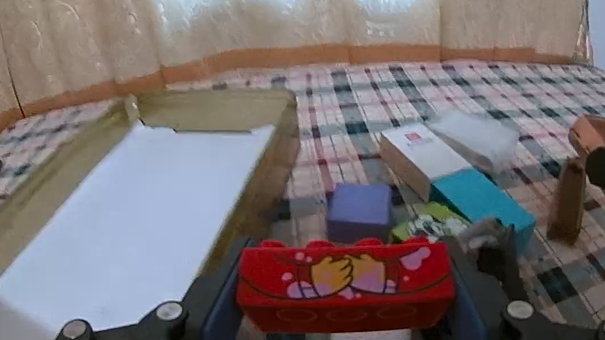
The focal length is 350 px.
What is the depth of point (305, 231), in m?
0.222
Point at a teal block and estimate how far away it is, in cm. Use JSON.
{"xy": [484, 204], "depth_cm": 19.6}
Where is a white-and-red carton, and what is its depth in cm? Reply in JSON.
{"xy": [419, 158], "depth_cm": 24.9}
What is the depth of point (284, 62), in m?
0.490
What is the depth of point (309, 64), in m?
0.494
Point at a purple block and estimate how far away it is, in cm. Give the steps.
Position in the image: (360, 212)
Endpoints: (326, 213), (392, 213)
Size in pixels = 392 - 326 = 66 px
True size ≈ 4.0 cm
Distance = focal length · true size / size in pixels = 350 · 4.0 / 66 = 21.2 cm
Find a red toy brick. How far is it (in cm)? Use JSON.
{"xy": [346, 286], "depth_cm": 9.1}
